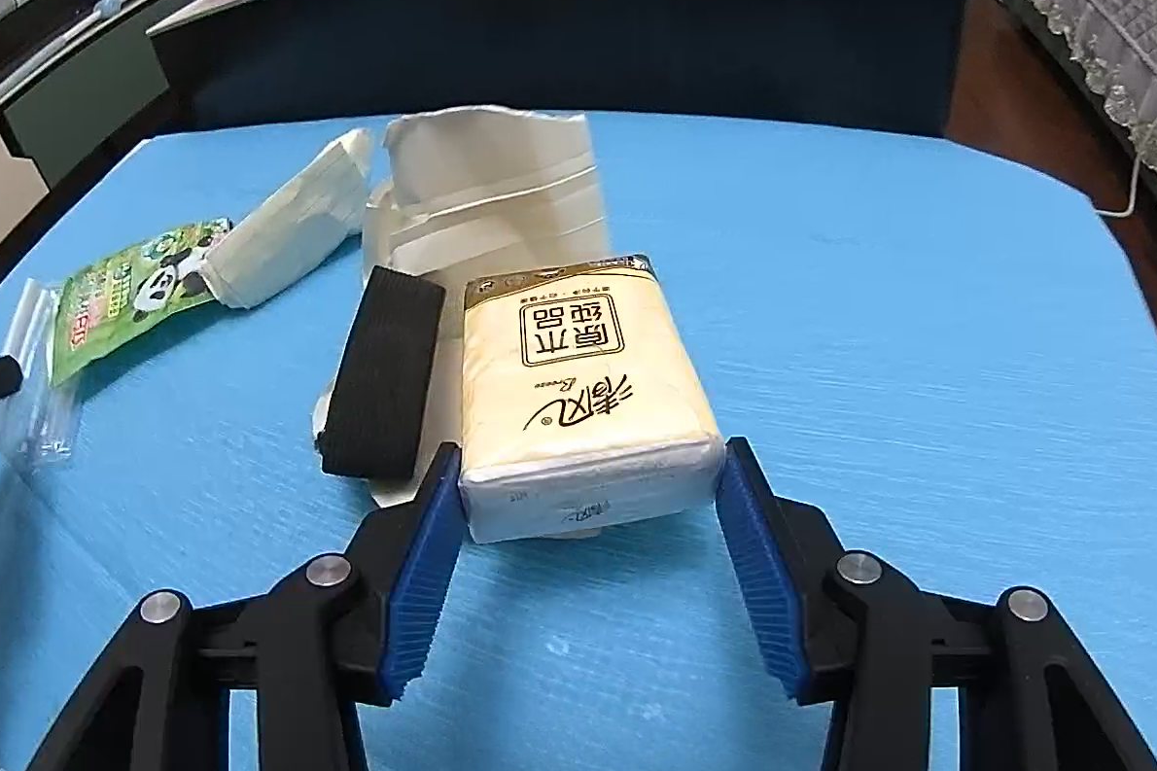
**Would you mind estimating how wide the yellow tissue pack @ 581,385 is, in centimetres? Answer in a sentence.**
I'd say 5.0cm.

